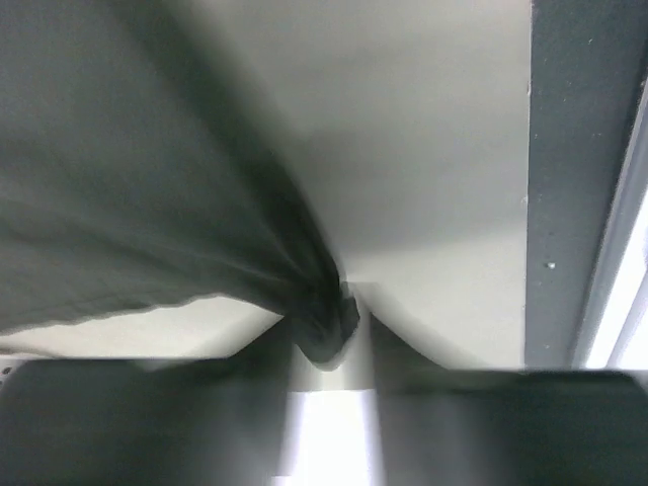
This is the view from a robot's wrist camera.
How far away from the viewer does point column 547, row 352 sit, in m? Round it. 0.25
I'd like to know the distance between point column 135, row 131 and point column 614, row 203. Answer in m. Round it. 0.18
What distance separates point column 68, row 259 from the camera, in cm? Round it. 20
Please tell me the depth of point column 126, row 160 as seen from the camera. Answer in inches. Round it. 6
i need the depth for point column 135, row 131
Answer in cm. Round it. 14
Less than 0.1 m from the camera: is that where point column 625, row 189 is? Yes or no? No
